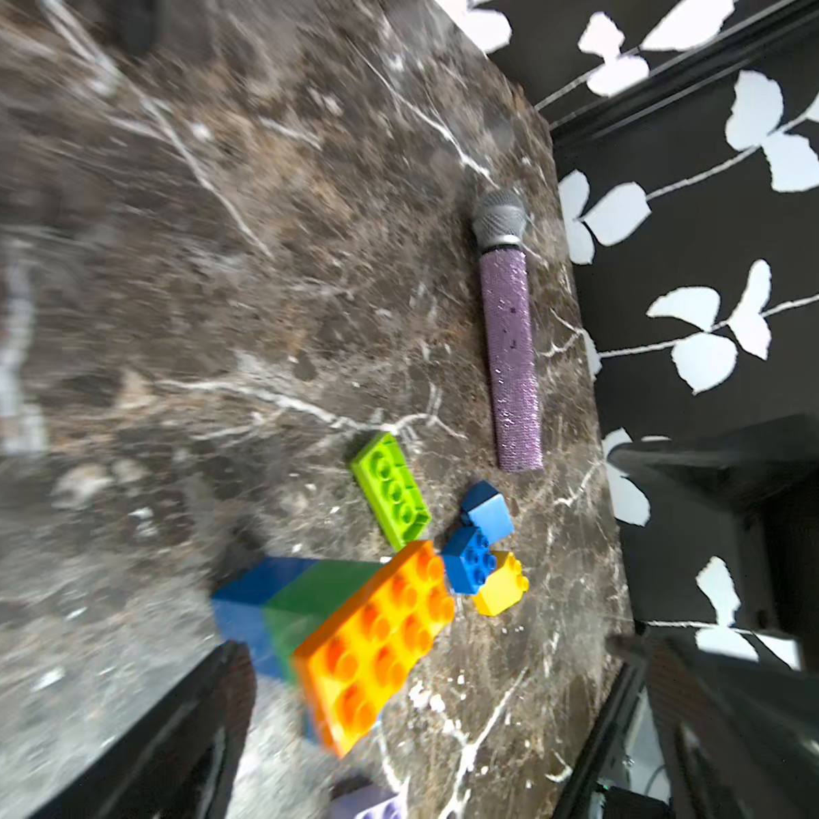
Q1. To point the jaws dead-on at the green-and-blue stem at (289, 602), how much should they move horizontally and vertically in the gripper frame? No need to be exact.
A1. The gripper should go 6 cm to the left and 5 cm down.

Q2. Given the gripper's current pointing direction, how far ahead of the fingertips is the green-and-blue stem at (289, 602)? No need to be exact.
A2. It's 6 cm.

